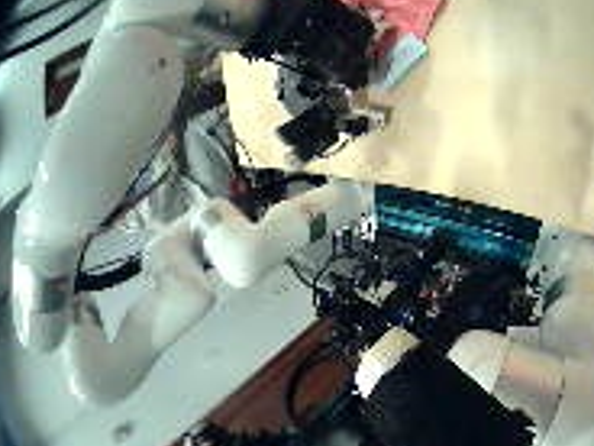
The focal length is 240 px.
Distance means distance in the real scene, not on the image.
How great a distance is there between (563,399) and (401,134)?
0.379 meters

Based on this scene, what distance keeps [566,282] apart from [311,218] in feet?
1.282

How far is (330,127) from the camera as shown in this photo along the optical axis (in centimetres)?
32.0

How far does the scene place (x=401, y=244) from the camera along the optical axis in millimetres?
489

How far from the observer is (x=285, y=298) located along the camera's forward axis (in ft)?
6.639

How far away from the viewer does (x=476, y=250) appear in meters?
0.348

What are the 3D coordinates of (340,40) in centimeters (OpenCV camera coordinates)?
(3.5, -21.5, 25.1)

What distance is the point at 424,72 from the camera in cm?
28.1

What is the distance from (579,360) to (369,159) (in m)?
0.409

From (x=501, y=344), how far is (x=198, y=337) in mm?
2149

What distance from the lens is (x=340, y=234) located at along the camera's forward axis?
59.5 cm

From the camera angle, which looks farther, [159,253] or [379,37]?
[159,253]

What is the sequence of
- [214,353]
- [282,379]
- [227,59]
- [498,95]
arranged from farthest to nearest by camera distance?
[214,353] → [282,379] → [227,59] → [498,95]

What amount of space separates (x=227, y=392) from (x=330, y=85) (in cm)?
179.9

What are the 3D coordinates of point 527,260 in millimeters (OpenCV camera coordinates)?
(359, 49, 266)

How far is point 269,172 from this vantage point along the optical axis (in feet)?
6.799

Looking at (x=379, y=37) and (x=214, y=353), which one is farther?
(x=214, y=353)

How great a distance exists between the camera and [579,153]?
0.489 ft

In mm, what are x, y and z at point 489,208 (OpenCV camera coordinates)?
(297, -33, 305)

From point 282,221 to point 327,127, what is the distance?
0.172m

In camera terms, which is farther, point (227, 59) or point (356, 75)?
point (227, 59)

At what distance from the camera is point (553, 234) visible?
0.210m

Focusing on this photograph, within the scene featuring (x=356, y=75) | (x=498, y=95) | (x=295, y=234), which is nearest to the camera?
(x=498, y=95)
